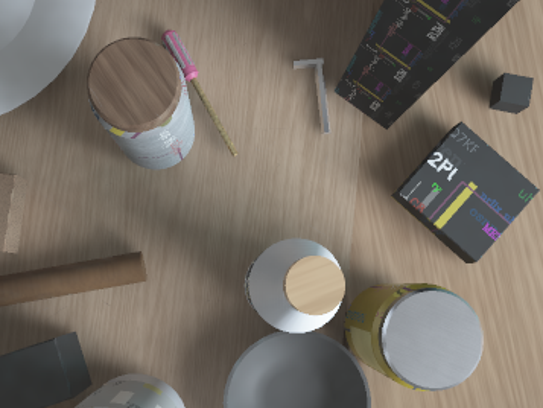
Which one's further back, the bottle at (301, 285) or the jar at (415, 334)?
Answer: The jar
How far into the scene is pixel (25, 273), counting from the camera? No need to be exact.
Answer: 540 mm
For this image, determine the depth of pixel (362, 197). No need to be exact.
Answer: 585 mm
